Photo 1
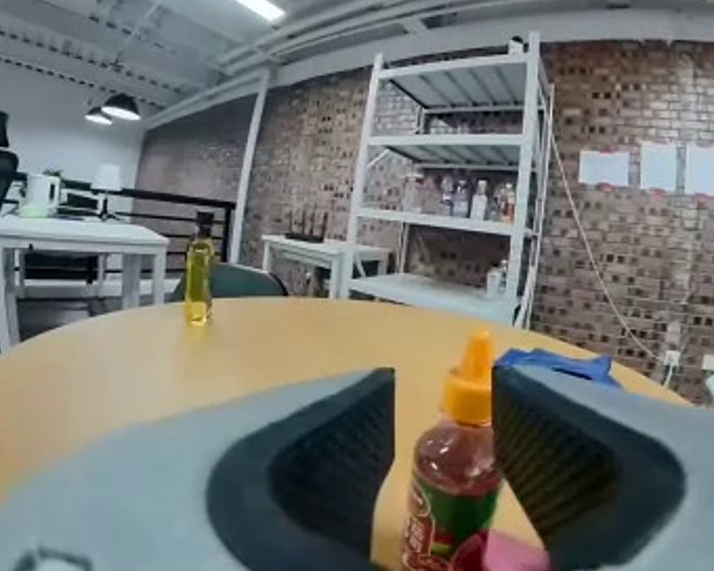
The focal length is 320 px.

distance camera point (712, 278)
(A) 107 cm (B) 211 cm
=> A
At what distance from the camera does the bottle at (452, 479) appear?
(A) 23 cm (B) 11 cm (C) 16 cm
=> C
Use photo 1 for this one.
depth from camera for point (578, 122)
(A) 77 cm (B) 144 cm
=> B
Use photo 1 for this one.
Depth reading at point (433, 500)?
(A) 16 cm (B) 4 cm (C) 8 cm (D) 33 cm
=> A
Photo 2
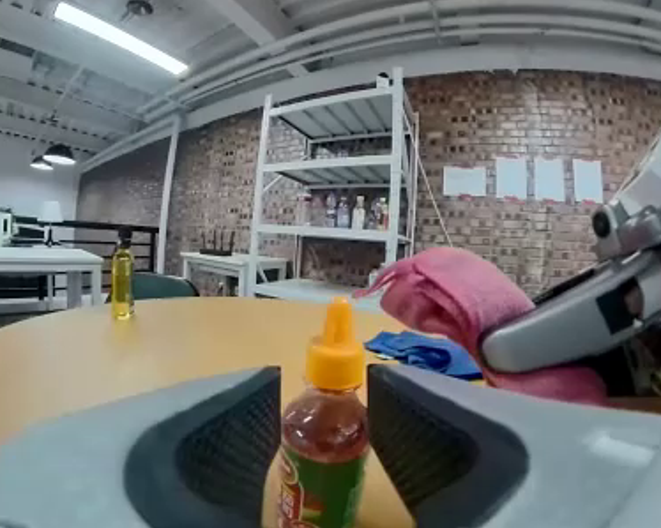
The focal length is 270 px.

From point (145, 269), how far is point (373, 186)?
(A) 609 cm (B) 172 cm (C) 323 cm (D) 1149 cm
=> C
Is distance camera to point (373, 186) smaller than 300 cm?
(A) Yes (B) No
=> A
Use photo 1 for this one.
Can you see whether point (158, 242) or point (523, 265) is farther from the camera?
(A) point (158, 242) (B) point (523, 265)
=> B
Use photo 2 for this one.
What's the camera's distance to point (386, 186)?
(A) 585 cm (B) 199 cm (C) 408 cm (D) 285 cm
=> B
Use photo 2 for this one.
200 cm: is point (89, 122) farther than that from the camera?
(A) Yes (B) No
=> A
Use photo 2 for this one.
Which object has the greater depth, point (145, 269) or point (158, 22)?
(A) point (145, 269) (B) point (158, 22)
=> A
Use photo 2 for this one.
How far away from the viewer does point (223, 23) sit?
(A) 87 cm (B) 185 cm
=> B
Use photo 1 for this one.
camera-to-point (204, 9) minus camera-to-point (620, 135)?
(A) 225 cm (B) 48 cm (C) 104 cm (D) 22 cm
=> C
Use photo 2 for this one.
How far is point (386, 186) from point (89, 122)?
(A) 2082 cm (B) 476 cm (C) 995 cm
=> B
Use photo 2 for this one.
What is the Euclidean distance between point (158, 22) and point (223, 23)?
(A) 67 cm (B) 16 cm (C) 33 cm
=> A
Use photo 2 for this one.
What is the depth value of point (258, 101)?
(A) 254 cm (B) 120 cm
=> A
